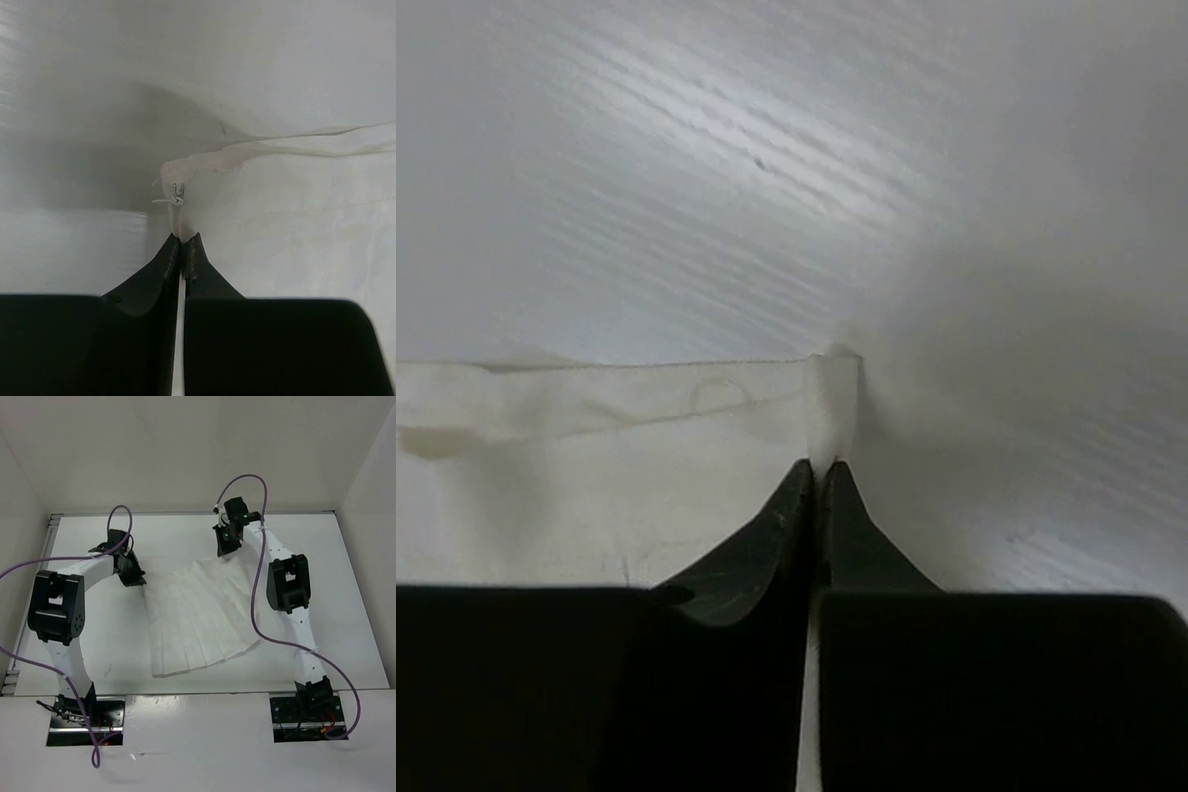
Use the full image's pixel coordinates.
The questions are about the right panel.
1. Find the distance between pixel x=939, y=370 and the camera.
13.9 centimetres
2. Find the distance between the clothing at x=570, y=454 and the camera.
17.6 centimetres
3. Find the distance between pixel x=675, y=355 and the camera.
15.7 centimetres
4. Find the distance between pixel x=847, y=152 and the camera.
12.9 centimetres
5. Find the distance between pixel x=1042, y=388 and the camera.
13.4 centimetres
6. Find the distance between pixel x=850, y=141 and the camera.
12.8 centimetres
